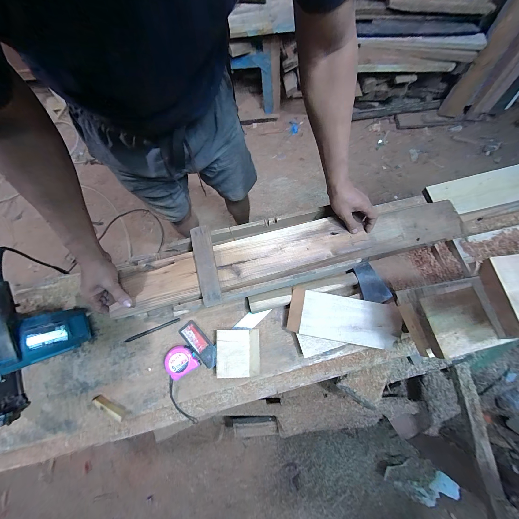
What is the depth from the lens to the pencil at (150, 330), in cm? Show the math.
Edge pixels: (124, 341), (180, 319)
Real size parallel to the image plane ≈ 15.1 cm
Apparent size = √((180 - 124)² + (341 - 319)²) = 60 px
Focal length ≈ 220 px
Distance = focal length · real size / apparent size = 220 · 15.1 / 60 = 55.4 cm
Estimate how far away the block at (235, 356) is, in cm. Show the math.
Edge pixels: (237, 329), (237, 378)
Real size parallel to the image plane ≈ 11.7 cm
Apparent size = 378 - 329 = 49 px
Distance = focal length · real size / apparent size = 220 · 11.7 / 49 = 52.5 cm
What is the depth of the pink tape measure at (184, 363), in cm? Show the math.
Edge pixels: (167, 373), (195, 355)
Real size parallel to the image plane ≈ 7.9 cm
Apparent size = √((195 - 167)² + (373 - 355)²) = 33 px
Distance = focal length · real size / apparent size = 220 · 7.9 / 33 = 52.7 cm
